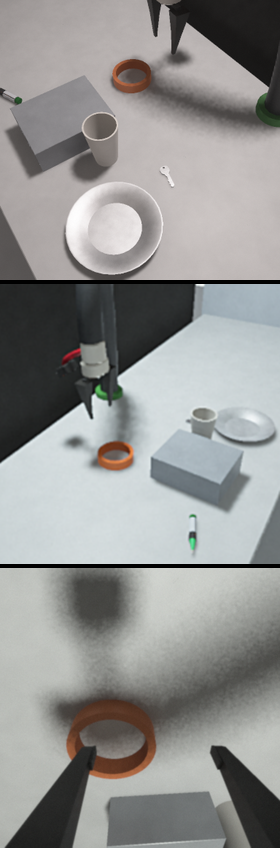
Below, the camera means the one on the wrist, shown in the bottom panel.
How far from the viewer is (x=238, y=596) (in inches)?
6.85

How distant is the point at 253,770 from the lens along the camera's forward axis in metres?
0.288

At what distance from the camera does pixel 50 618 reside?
0.583ft

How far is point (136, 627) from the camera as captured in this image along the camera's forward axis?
18.4cm

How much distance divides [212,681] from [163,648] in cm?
6.2

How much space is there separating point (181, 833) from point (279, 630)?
9.59 inches

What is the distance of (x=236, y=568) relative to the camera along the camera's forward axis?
164 millimetres

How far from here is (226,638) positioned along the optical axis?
0.630 feet

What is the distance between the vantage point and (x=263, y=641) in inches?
7.67

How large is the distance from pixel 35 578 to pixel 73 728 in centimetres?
12.6

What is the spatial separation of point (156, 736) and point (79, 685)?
0.103 metres

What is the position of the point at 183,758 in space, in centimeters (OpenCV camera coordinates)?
(5.6, 6.4, 27.0)

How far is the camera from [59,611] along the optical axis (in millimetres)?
175

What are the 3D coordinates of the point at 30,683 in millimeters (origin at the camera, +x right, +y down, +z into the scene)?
(-105, -23, 208)

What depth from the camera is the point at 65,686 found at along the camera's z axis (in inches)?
8.28

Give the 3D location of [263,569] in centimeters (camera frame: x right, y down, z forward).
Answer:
(9.6, -10.7, 16.5)

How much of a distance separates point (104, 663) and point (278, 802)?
0.541 feet

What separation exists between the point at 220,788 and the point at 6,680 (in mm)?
298
